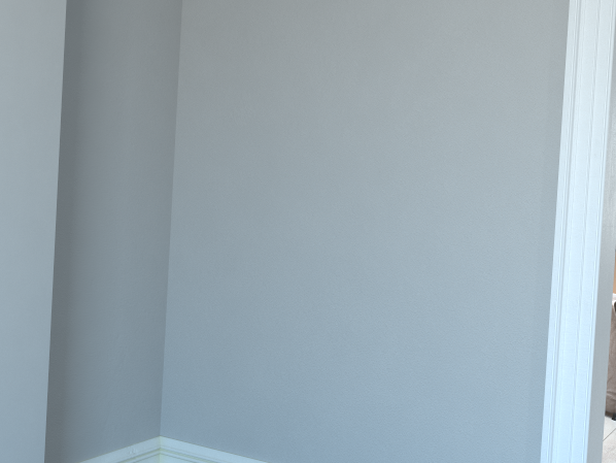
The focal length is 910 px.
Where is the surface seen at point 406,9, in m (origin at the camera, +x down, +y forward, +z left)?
(-0.76, 3.13, -0.34)

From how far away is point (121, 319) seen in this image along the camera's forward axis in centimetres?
343

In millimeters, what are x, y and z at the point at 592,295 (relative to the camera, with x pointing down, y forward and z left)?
(194, 2839, -869)

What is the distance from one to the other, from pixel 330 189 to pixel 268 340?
2.04 ft

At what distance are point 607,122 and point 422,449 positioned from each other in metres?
1.23

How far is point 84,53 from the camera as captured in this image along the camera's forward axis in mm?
3152

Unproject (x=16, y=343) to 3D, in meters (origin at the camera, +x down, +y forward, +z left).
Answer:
(0.32, 2.62, 0.84)

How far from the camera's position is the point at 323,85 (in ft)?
10.8

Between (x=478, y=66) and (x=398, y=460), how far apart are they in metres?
1.36

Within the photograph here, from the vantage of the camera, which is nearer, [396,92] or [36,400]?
[36,400]

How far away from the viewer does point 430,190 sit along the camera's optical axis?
310 cm

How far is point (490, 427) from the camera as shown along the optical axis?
3.02 m

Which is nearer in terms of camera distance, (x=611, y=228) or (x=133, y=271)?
(x=611, y=228)

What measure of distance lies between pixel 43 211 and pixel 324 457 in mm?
1375

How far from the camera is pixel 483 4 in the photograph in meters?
3.00

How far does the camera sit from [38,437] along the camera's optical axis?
2.72 meters

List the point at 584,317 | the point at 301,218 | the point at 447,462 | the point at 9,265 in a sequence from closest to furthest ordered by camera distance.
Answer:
the point at 9,265 < the point at 584,317 < the point at 447,462 < the point at 301,218

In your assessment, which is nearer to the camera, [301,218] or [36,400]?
[36,400]

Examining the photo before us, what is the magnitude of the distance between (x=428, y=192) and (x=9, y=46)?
56.2 inches

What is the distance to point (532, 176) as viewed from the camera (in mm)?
2933

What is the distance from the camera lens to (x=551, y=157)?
2902 mm

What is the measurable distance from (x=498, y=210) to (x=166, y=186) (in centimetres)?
133

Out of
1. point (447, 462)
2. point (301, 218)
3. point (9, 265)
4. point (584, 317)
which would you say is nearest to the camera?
point (9, 265)
